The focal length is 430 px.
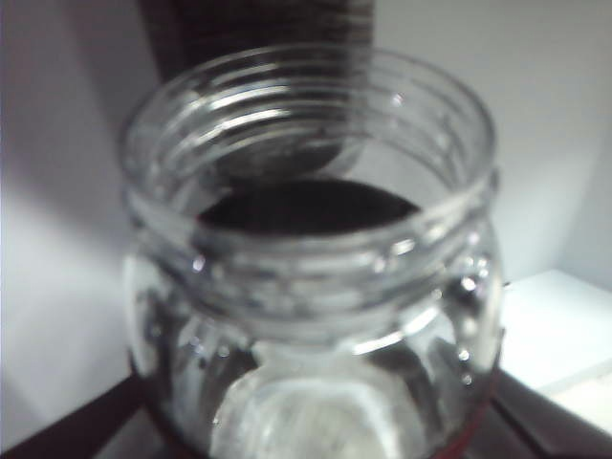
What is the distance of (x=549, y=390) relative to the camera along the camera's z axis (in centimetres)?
19.6

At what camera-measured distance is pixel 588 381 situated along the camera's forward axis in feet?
0.65

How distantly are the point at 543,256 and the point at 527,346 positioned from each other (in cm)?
5.1

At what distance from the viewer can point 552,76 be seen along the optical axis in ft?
0.54

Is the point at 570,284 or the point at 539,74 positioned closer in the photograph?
the point at 539,74

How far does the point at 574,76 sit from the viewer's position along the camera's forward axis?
0.17 meters

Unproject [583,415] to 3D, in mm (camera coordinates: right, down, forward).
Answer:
(116, 80, 187)

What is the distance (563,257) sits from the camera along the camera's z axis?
0.24 metres

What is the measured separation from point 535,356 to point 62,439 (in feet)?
0.68

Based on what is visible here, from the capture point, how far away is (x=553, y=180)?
200 mm

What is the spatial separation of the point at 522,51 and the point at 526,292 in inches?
5.13

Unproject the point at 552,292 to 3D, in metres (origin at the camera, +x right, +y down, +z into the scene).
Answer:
(0.126, 0.033, 0.231)

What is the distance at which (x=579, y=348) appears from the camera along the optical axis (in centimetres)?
20.8

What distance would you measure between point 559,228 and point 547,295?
0.119 feet

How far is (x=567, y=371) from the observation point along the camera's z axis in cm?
20.2
